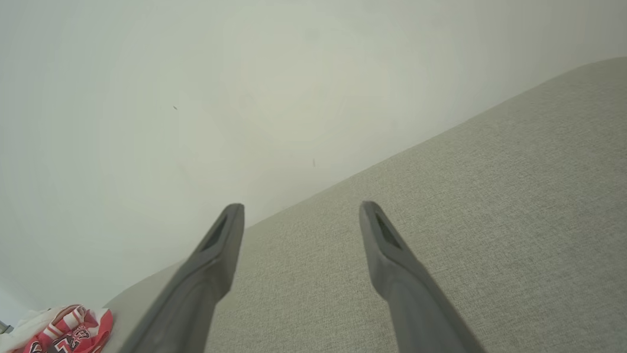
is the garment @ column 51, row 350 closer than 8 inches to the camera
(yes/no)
no
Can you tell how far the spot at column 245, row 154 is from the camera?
25.2 inches
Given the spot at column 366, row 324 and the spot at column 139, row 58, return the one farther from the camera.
the spot at column 139, row 58
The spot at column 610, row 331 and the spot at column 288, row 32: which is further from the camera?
the spot at column 288, row 32
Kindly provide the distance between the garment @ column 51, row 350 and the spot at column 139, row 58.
20.8 inches
